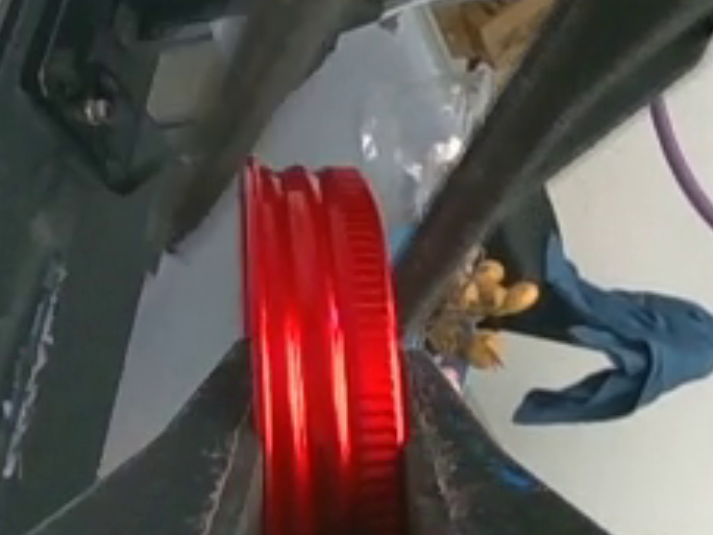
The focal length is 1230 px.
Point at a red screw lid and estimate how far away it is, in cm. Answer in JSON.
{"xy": [320, 280], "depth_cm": 12.0}
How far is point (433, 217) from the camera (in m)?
0.145
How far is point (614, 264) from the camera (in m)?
2.387
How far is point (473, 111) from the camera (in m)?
0.983
